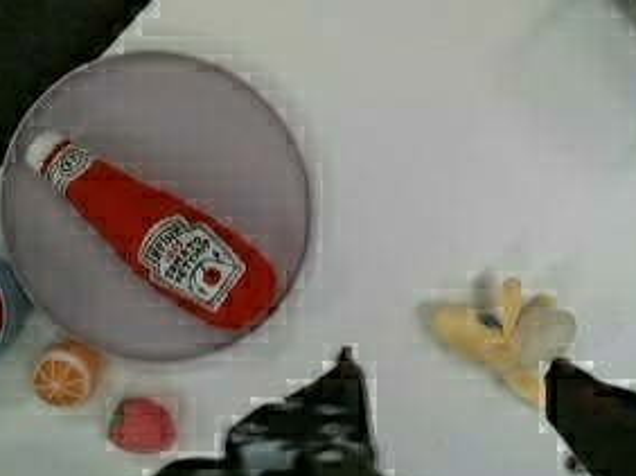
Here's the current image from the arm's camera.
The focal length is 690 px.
If the wrist rolled 180 degrees so the camera is upside down, would the peeled banana show up to the right or left of the ketchup bottle located at column 156, row 244? left
With x counting up from the image's left edge, would assigning the peeled banana's x to the ketchup bottle located at column 156, row 244 by mistake give an x that is too large or too small? too large
Suppose the picture is drawn on a screen starting at its bottom row. Which shows up first, the strawberry located at column 140, row 425 or the peeled banana? the strawberry
With a gradient filter shading the upper part of the frame, which of the peeled banana or the strawberry located at column 140, row 425 receives heavier shading? the peeled banana
